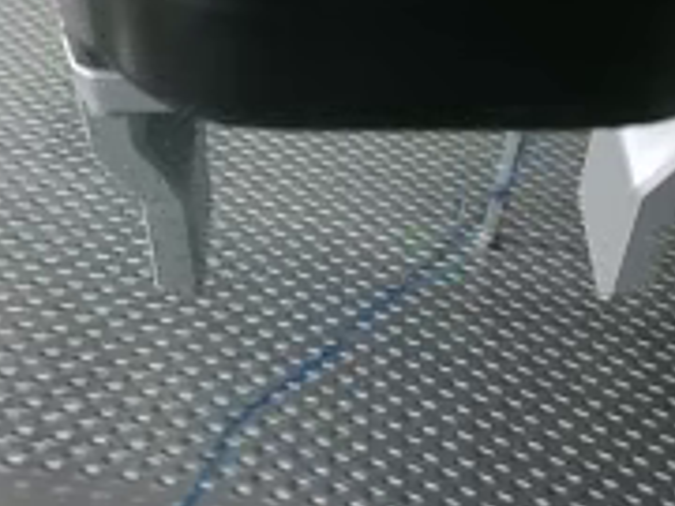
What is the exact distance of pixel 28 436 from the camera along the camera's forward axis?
1.981 feet

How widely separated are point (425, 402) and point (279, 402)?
0.09m

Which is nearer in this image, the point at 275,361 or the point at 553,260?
the point at 275,361

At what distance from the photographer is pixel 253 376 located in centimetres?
66.2

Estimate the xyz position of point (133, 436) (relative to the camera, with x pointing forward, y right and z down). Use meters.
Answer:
(0.614, -0.110, 0.099)

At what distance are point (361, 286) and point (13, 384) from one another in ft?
0.75

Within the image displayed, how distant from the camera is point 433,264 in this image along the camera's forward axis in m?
0.77

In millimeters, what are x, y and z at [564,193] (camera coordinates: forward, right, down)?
(854, 169, -45)

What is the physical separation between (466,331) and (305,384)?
0.12 metres

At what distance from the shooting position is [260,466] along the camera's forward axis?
61.0cm

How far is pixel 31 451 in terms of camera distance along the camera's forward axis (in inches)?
23.49

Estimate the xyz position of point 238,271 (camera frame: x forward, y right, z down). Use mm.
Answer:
(732, -64, 12)

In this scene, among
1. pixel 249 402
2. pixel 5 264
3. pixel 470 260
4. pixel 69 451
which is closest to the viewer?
pixel 69 451

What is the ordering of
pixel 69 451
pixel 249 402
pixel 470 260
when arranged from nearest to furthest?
1. pixel 69 451
2. pixel 249 402
3. pixel 470 260

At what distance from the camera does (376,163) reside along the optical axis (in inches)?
33.52

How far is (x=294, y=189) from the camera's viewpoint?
81.1cm

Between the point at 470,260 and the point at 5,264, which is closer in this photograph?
the point at 5,264

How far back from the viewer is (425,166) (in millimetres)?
858

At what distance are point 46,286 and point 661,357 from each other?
386 mm

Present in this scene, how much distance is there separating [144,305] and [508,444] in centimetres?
23.2

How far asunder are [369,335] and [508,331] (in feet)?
0.30

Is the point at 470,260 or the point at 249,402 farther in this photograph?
the point at 470,260

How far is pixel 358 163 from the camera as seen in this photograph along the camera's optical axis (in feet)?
2.78
